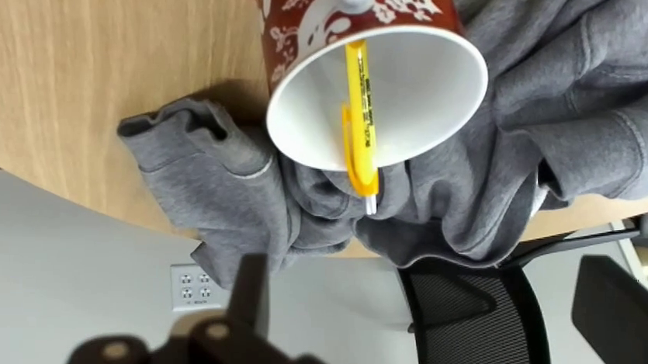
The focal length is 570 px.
the spot at pixel (77, 282) ↔ the spot at pixel (600, 26) distance (cm) = 130
distant one of the spot at pixel (142, 143), the spot at pixel (401, 329) = spot at pixel (401, 329)
the spot at pixel (589, 56) distance from lens (cm) = 28
larger camera distance the spot at pixel (600, 26) or the spot at pixel (77, 282) = spot at pixel (77, 282)
